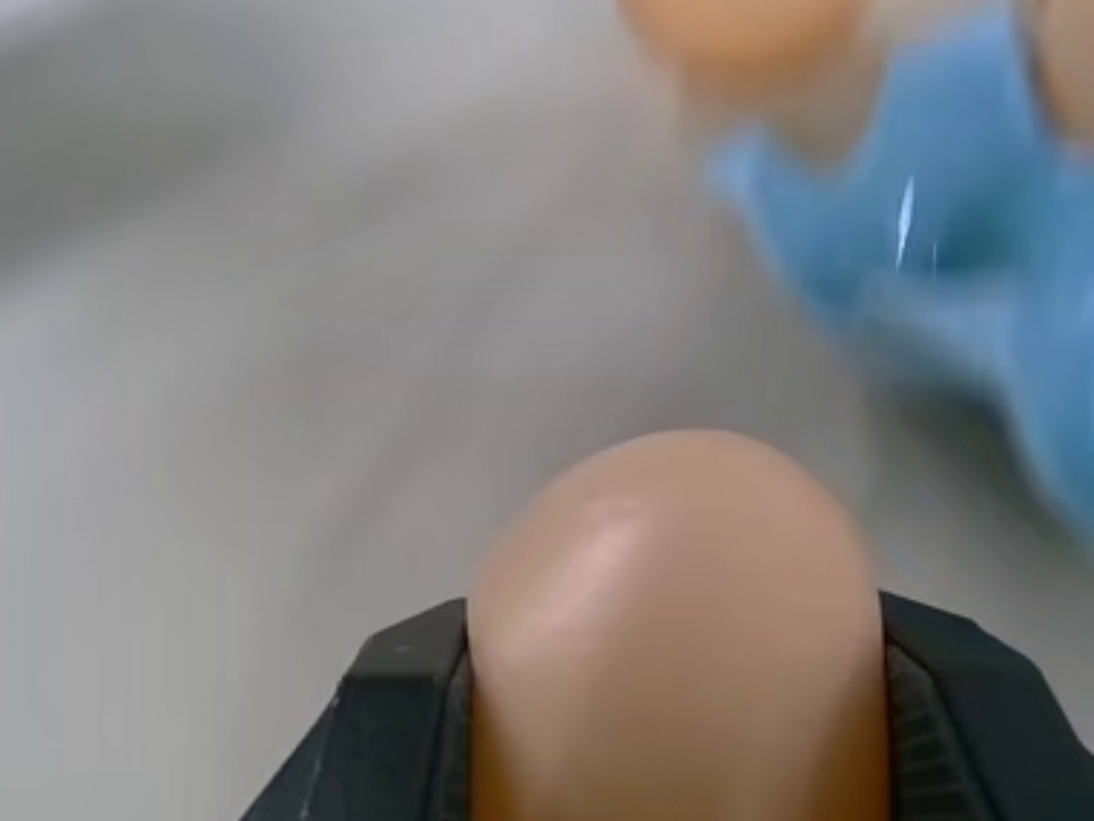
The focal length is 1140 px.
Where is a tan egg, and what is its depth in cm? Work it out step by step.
Location: (679, 641)
Endpoints: (475, 740), (882, 725)
Apparent size = sqrt((882 - 475)^2 + (740 - 725)^2) = 407 px
Physical size: about 2.9 cm
Depth = focal length * physical size / apparent size = 1140 * 2.9 / 407 = 8.1 cm
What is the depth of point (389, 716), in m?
0.074
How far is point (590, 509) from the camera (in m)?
0.084
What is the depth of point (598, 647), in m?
0.078
